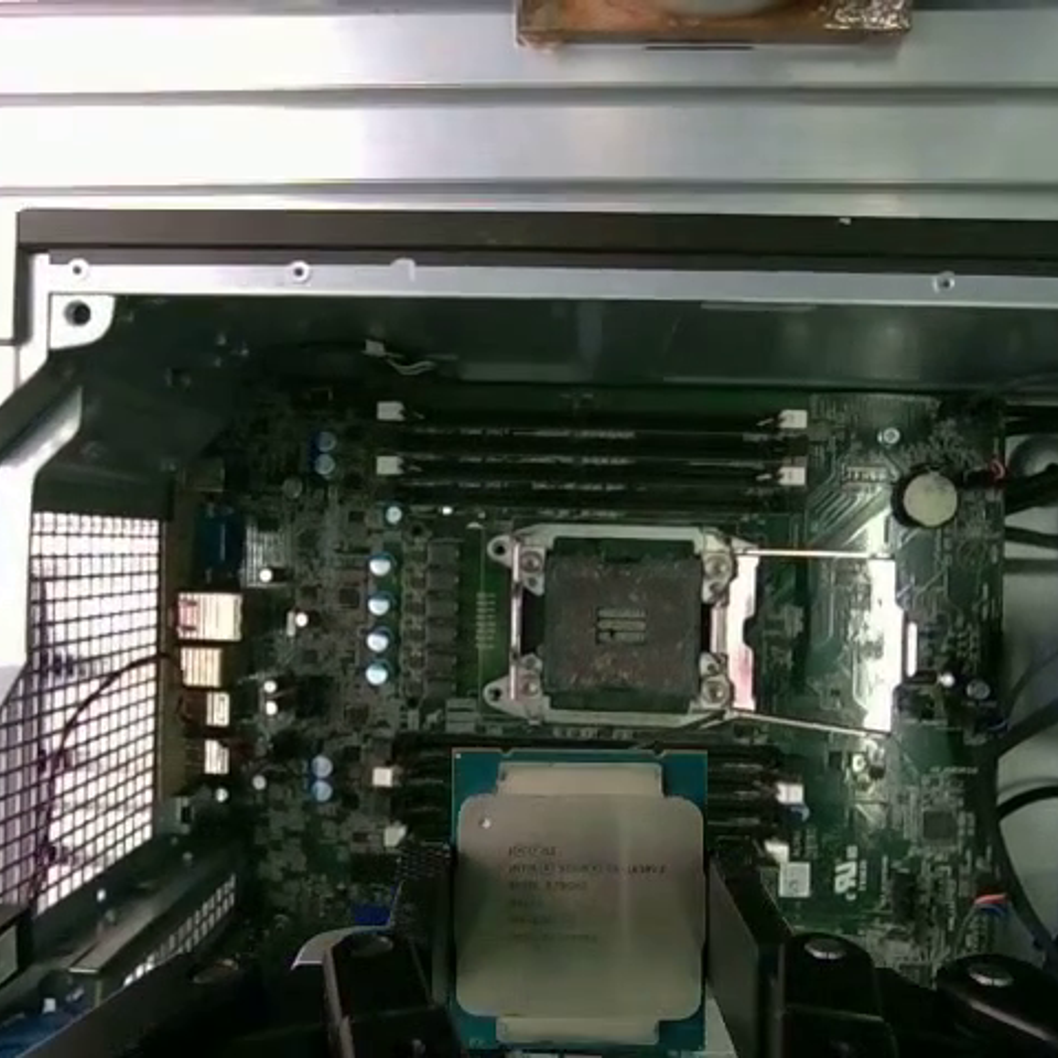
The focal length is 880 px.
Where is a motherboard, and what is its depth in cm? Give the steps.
Location: (748, 578)
Endpoints: (241, 661), (992, 690)
Size in the image = sqrt((992 - 241)^2 + (690 - 661)^2) = 752 px
Physical size: about 28.4 cm
Depth = focal length * physical size / size in the image = 880 * 28.4 / 752 = 33.2 cm
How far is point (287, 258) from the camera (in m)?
0.190
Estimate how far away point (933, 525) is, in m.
0.326
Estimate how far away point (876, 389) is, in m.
0.326
